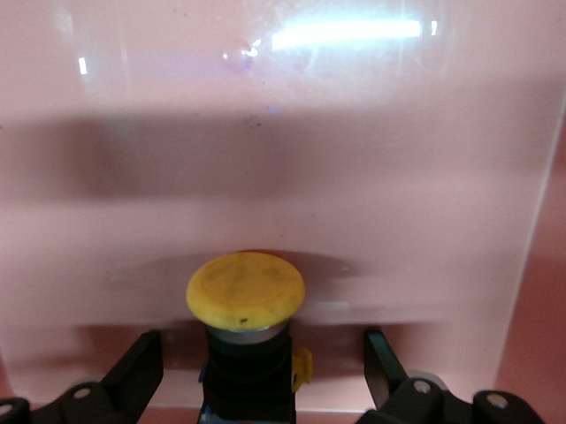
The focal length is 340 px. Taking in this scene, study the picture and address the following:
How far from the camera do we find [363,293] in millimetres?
134

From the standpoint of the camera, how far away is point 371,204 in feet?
0.402

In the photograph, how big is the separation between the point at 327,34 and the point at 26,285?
0.148m

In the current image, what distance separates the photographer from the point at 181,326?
0.464 feet

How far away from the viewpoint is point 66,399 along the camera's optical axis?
3.96 inches

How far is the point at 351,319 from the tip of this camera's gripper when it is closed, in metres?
0.049

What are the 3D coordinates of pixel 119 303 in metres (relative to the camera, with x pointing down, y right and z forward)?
(0.037, -0.067, 0.139)

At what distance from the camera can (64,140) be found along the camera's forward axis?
0.118m

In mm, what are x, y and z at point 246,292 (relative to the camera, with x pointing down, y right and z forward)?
(26, -12, 110)

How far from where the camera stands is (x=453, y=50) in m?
0.106

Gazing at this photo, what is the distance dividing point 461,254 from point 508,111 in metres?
0.052

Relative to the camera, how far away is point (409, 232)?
0.412 ft

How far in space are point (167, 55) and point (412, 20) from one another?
77mm

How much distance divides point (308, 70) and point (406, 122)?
0.037 m

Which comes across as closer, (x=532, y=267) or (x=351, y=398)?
(x=532, y=267)

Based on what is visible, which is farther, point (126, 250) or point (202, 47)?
point (126, 250)

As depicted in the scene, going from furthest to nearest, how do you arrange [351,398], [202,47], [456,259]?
1. [351,398]
2. [456,259]
3. [202,47]

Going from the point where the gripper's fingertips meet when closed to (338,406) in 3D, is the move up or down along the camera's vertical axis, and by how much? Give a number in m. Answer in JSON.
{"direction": "down", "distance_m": 0.027}

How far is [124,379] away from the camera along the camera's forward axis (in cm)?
11.6

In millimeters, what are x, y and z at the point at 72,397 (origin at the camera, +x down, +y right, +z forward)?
(55, -63, 101)

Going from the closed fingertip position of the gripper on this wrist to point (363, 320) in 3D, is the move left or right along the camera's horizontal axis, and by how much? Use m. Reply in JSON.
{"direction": "right", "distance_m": 0.043}

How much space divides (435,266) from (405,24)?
8.5cm

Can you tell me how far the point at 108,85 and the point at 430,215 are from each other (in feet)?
0.391

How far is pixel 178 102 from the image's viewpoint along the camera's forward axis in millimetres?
113

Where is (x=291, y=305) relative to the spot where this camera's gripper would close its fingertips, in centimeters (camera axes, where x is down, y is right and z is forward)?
(-3.0, 1.3, -5.4)

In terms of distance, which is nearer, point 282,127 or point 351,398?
point 282,127

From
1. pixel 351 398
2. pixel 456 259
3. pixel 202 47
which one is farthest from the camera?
pixel 351 398
